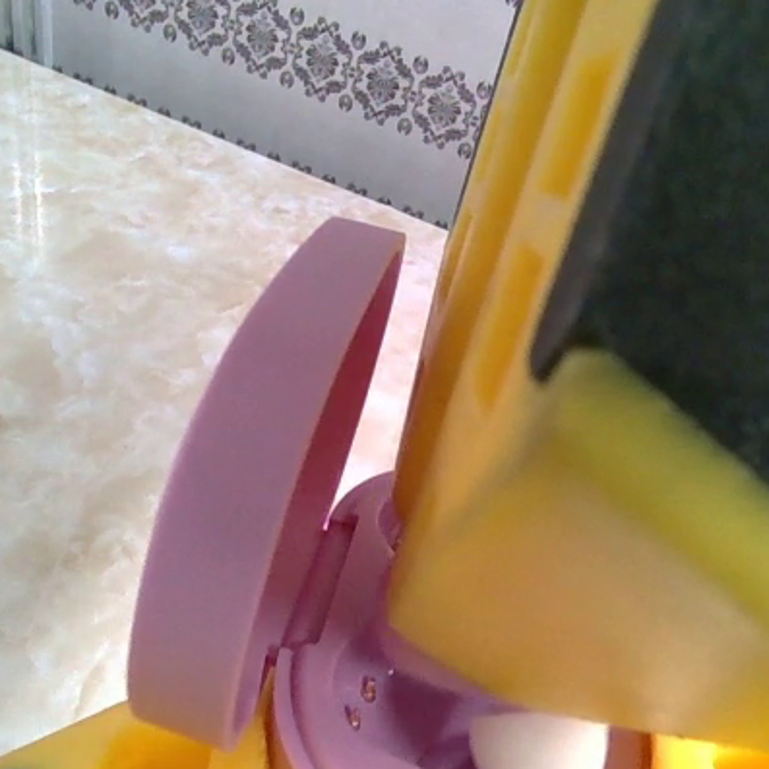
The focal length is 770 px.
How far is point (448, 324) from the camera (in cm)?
7.6
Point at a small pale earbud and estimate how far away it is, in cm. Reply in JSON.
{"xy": [539, 762], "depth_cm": 6.5}
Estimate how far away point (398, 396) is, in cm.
46.8
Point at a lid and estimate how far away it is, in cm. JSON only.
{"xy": [246, 502], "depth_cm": 5.8}
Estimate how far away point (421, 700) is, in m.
0.070
